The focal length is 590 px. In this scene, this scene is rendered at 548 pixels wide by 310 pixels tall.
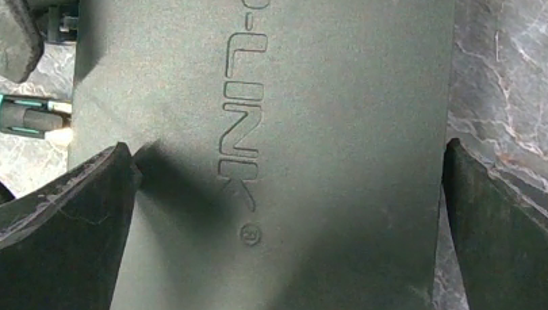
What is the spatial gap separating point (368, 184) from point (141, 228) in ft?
0.199

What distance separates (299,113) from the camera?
0.142 m

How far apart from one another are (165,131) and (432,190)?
0.224ft

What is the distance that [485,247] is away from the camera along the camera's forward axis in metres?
0.118

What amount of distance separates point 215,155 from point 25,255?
0.064 m

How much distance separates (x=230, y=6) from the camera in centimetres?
14.5

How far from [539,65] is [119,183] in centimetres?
11.0

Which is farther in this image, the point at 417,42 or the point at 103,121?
the point at 103,121

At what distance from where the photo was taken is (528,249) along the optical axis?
9.6 centimetres

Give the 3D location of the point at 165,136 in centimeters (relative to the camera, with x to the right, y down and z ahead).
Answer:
(-2.8, -0.5, 15.3)

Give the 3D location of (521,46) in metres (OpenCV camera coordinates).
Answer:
(0.066, -0.029, 0.150)

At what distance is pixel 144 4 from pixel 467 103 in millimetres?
90

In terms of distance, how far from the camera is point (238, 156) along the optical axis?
147 millimetres

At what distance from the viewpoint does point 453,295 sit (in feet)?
0.530

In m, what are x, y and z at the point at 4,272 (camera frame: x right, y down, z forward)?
(-0.038, 0.016, 0.085)

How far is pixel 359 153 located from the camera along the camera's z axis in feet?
0.456

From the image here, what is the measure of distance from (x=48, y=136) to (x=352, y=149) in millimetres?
92

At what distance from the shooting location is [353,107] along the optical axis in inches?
5.45

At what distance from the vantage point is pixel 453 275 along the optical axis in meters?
0.161

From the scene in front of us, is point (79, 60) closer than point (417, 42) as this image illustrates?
No
